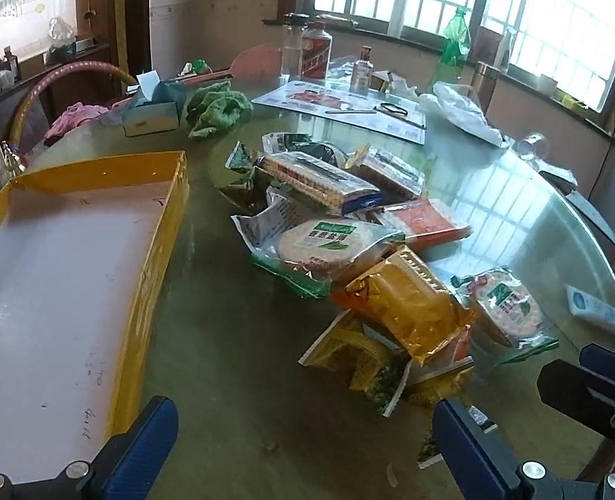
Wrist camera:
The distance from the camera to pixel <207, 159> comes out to 0.39 m.
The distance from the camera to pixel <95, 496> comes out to 0.05 m.
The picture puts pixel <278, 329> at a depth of 0.25 m.
